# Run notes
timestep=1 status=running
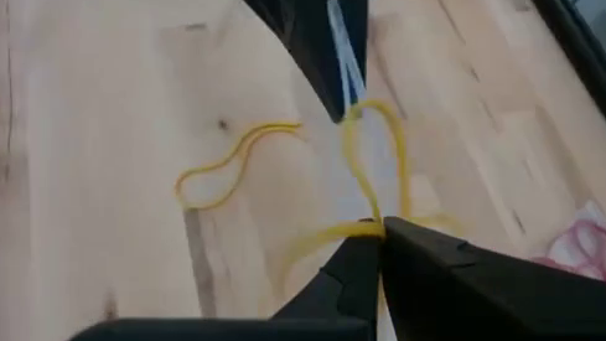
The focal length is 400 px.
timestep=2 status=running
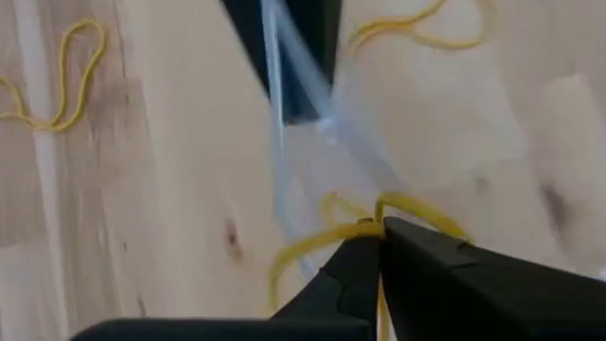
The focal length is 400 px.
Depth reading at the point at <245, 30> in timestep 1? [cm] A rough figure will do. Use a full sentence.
The depth at the point at <245, 30> in timestep 1 is 34 centimetres.
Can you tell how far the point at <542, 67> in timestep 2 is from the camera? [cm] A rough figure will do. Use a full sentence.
The camera sees the point at <542, 67> in timestep 2 at a depth of 22 centimetres.
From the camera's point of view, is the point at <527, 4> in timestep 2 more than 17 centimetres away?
yes
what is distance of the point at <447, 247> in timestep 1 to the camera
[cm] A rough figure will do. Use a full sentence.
The point at <447, 247> in timestep 1 is at a depth of 8 centimetres.
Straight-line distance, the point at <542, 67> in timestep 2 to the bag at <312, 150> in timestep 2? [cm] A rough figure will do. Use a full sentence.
The estimated distance from the bag at <312, 150> in timestep 2 to the point at <542, 67> in timestep 2 is 14 centimetres.
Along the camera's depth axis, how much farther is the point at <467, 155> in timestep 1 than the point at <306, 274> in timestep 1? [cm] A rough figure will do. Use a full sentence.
The distance from the camera to the point at <467, 155> in timestep 1 exceeds that to the point at <306, 274> in timestep 1 by 4 centimetres.
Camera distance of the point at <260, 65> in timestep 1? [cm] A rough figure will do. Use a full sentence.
The estimated depth of the point at <260, 65> in timestep 1 from the camera is 33 centimetres.
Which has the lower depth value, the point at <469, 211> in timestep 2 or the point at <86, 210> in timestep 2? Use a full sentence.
The point at <469, 211> in timestep 2 and the point at <86, 210> in timestep 2 differ in depth, and the closer of them is the point at <469, 211> in timestep 2.
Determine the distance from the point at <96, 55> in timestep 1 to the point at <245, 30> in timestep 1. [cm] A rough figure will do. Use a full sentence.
The Euclidean distance from the point at <96, 55> in timestep 1 to the point at <245, 30> in timestep 1 measures 12 centimetres.
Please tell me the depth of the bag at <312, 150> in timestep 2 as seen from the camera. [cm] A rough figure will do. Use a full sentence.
The depth at the bag at <312, 150> in timestep 2 is 25 centimetres.
